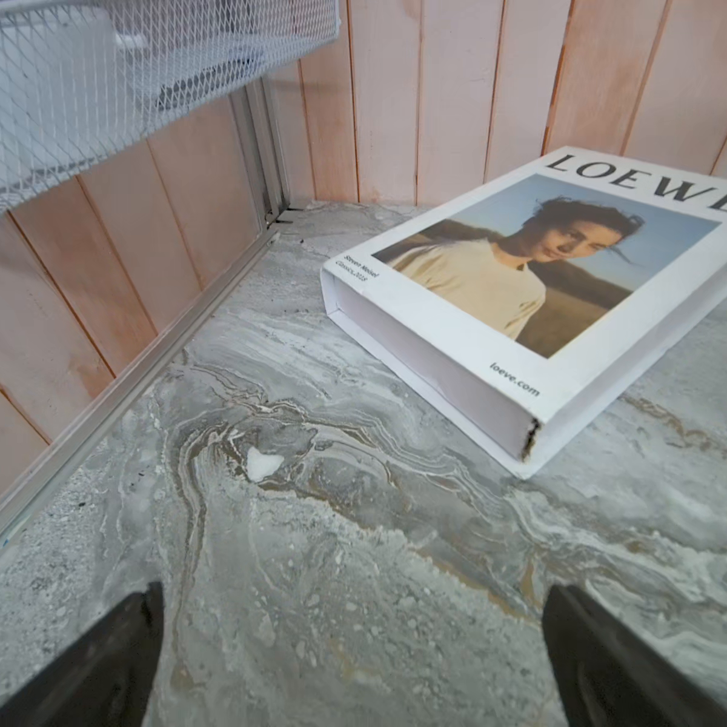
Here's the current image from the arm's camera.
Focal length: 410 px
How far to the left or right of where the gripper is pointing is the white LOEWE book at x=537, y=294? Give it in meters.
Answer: 0.101 meters right.
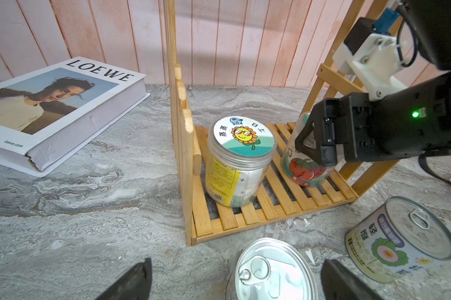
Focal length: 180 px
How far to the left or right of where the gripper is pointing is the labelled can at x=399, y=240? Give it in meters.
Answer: 0.177 meters right.
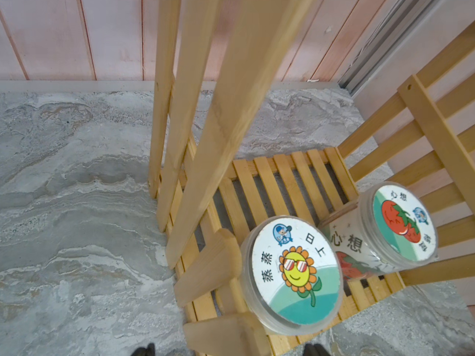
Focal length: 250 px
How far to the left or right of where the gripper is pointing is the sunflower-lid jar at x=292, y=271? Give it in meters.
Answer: 0.046 meters right.
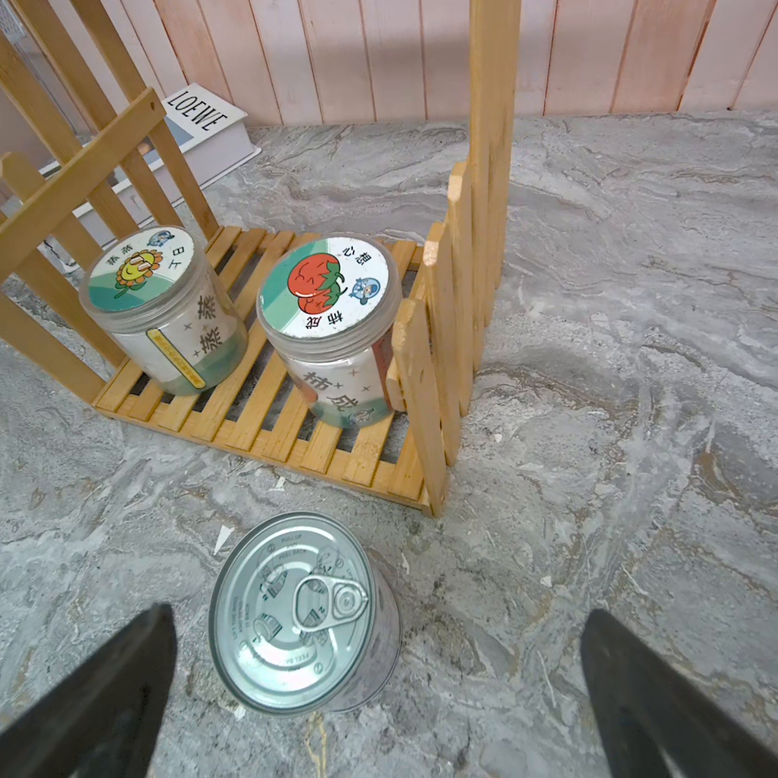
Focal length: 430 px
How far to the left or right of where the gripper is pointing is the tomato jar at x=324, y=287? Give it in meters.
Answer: 0.032 meters left.
